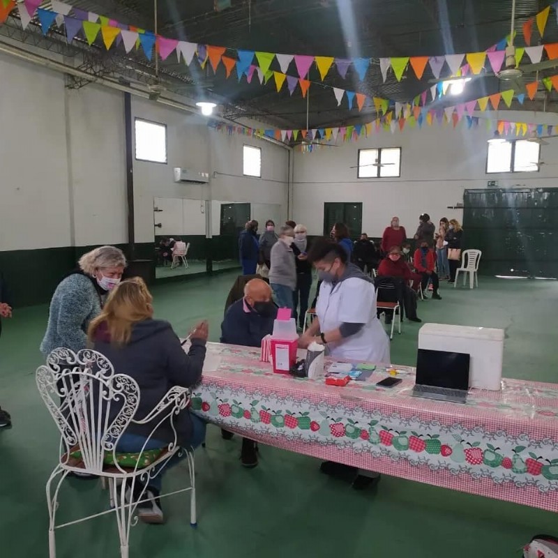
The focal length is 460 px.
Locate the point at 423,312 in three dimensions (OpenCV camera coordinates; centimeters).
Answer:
(227, 53, 724)

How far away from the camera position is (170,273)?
10258mm

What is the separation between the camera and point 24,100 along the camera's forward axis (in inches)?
272

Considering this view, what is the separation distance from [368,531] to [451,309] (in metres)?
5.96

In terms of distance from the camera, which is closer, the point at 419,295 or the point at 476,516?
the point at 476,516

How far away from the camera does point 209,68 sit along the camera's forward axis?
8.32 meters

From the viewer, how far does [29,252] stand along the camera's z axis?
7.26m

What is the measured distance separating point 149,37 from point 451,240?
823 cm

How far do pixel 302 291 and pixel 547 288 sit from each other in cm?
701

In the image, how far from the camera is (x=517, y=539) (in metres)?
2.09

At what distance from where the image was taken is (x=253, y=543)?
207 cm

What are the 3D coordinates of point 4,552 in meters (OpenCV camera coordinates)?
(-1.20, 1.19, 2.02)

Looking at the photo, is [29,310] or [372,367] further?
[29,310]

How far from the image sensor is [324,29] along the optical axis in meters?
6.96

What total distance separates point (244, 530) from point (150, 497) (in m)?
0.47

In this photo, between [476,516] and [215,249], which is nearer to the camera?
[476,516]

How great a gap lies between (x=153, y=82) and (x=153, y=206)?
5159 mm

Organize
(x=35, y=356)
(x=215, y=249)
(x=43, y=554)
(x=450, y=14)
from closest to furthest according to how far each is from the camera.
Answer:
(x=43, y=554), (x=35, y=356), (x=450, y=14), (x=215, y=249)

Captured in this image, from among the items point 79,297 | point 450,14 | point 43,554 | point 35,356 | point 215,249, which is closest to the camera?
point 43,554

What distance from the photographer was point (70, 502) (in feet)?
7.81

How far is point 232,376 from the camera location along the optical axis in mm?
2176

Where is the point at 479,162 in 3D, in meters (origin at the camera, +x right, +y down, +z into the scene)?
(5.32, -3.08, 12.27)

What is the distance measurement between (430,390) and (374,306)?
0.62 metres
